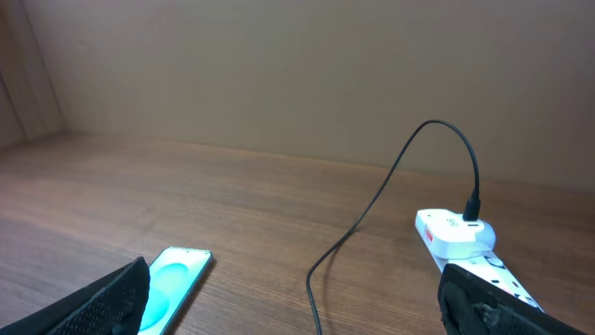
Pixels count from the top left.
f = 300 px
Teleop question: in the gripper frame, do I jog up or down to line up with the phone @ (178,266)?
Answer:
down
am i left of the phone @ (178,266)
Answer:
nope
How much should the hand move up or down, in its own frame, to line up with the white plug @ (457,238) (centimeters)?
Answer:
13.0 down
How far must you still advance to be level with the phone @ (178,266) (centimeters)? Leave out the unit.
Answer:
20.2
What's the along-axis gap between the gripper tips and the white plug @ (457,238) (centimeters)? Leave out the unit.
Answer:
18.8
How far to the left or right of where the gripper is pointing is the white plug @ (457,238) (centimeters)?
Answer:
17.2 to the right
